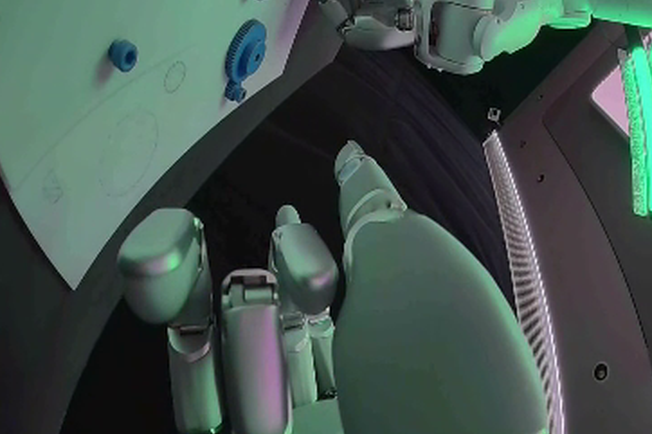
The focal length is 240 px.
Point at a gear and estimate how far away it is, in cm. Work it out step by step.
Location: (245, 47)
Endpoints: (231, 81), (260, 23)
Span in the image = √((260 - 231)² + (81 - 23)²) = 65 px
Real span ≈ 6.0 cm
Depth = focal length · real span / span in the image = 240 · 6.0 / 65 = 22.2 cm
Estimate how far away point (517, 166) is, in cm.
211.0
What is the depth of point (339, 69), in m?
1.26
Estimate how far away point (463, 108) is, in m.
2.77
